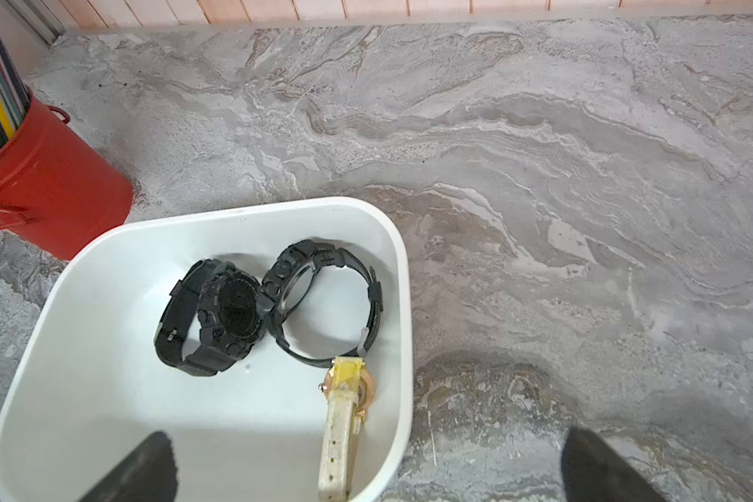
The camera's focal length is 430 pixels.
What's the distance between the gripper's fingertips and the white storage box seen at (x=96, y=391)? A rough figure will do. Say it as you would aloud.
two hundred ninety-five millimetres

